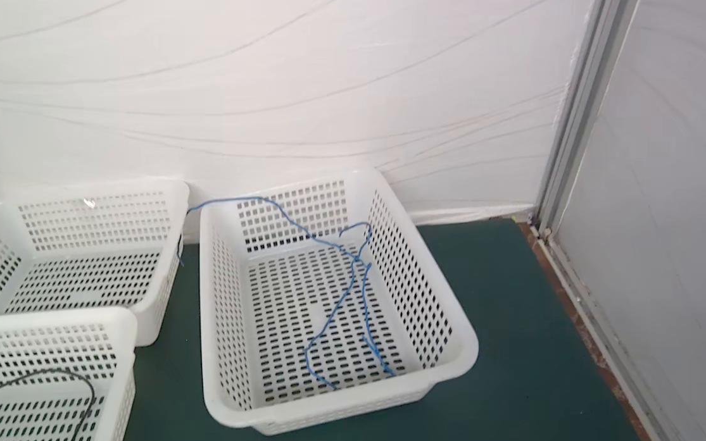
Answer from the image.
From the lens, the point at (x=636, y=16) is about 56.2 centimeters away.
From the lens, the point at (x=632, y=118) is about 57.3 centimeters away.
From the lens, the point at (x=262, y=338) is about 54.1 centimeters away.
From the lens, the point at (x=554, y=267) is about 65.4 centimeters away.
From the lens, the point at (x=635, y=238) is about 57.0 centimeters away.
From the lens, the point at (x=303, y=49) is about 55.8 centimeters away.
